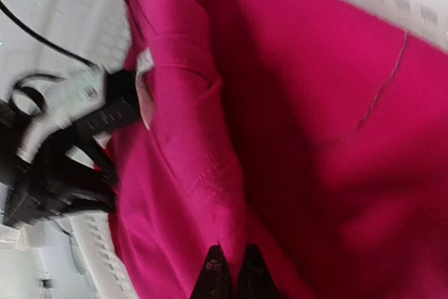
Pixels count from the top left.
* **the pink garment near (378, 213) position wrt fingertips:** right 4.5 centimeters / up 2.4 centimeters / back 0.5 centimeters
